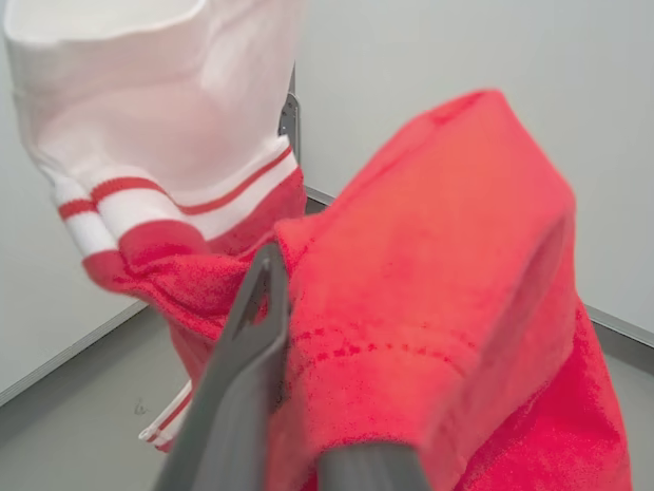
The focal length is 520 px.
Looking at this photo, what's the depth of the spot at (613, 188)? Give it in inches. 22.5
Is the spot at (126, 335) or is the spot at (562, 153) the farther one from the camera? spot at (126, 335)
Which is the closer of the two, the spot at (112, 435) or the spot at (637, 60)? spot at (637, 60)
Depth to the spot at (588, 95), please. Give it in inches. 21.2
